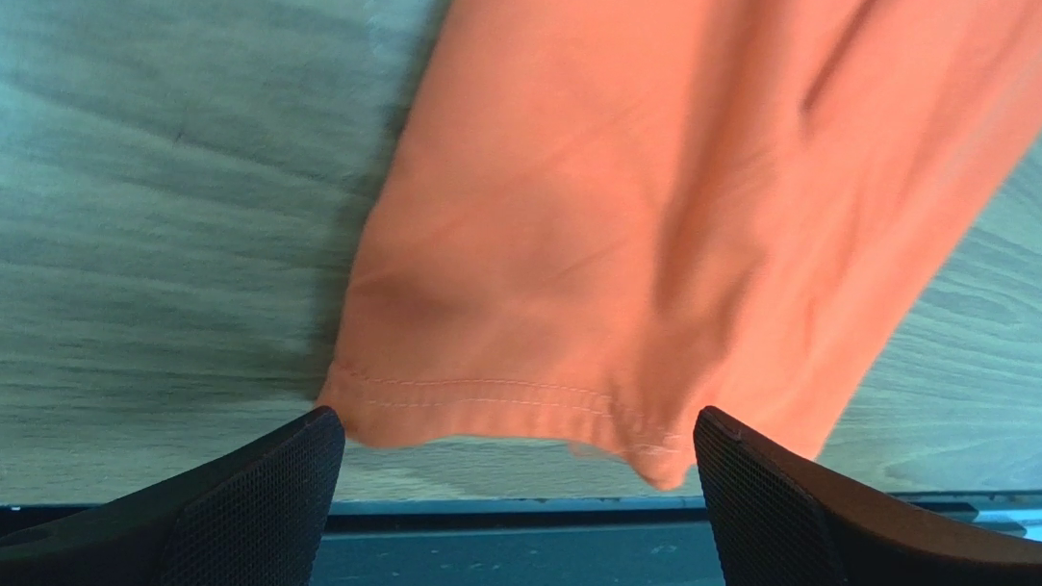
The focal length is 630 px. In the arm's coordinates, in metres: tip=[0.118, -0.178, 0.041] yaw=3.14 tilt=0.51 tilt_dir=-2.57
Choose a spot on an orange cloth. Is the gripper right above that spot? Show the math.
Orange cloth: at (701, 165)
Where the gripper would land: (469, 353)
Offset right in the picture ≈ 0.072 m
Offset up in the picture ≈ 0.042 m
Picture right, in the arm's axes = (cos(yaw), sin(yaw)) = (cos(3.14), sin(3.14)) = (-1.000, 0.002)
Picture up, in the arm's axes = (-sin(yaw), cos(yaw)) = (-0.002, -1.000)
Move = offset right * picture right + offset up * picture up = 0.072 * (-1.000, 0.002) + 0.042 * (-0.002, -1.000) = (-0.072, -0.042) m
New position = tip + move = (0.118, -0.178) + (-0.072, -0.042) = (0.046, -0.220) m
Distance to move = sqrt((-0.072)^2 + (-0.042)^2) = 0.083 m
Lined up (within 0.02 m)? 0.083 >= 0.02, so no
